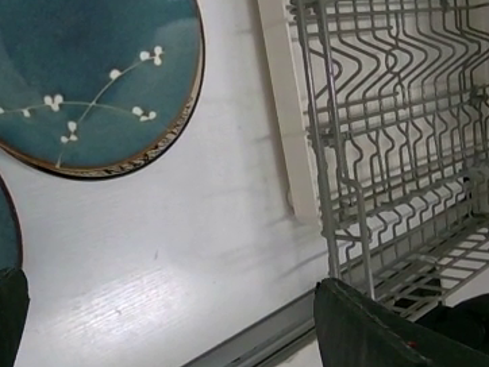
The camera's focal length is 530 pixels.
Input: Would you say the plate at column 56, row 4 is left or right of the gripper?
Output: Left.
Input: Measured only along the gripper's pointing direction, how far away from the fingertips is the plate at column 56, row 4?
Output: 275 millimetres.
